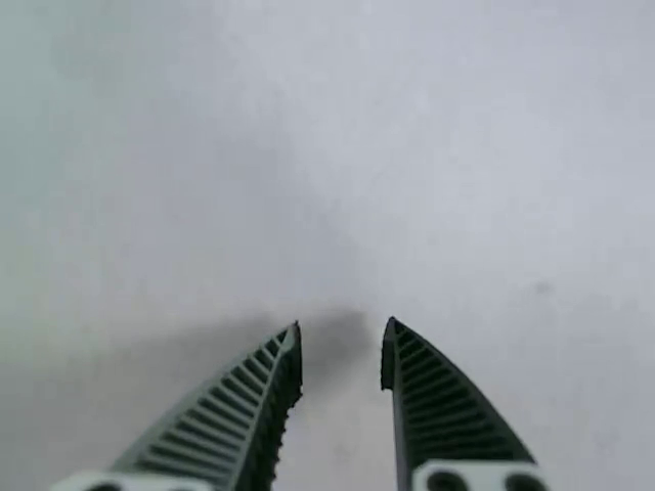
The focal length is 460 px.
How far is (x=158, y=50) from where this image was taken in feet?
0.444

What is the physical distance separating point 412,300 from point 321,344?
0.102 feet

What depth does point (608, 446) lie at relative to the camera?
0.155 m

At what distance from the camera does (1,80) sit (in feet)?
0.417

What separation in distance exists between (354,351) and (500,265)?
54 mm

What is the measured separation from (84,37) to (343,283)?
0.103 m

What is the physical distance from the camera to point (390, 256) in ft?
0.465

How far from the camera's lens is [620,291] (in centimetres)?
15.5

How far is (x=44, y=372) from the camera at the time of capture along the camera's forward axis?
128 mm

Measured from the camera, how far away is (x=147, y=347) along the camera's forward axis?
5.22 inches

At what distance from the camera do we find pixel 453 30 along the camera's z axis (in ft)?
0.481

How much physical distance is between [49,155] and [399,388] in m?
0.112

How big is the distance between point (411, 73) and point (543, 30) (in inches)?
1.91

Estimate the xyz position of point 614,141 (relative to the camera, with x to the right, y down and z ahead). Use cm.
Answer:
(9.7, -3.5, 15.6)

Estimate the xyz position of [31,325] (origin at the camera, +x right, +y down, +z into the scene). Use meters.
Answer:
(-0.081, 0.022, 0.128)

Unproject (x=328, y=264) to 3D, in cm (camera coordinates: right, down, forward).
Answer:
(0.0, 0.5, 13.9)

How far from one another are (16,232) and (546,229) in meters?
0.158

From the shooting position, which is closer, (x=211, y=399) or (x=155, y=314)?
(x=211, y=399)

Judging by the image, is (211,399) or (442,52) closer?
(211,399)

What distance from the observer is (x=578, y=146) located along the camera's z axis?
0.153 metres
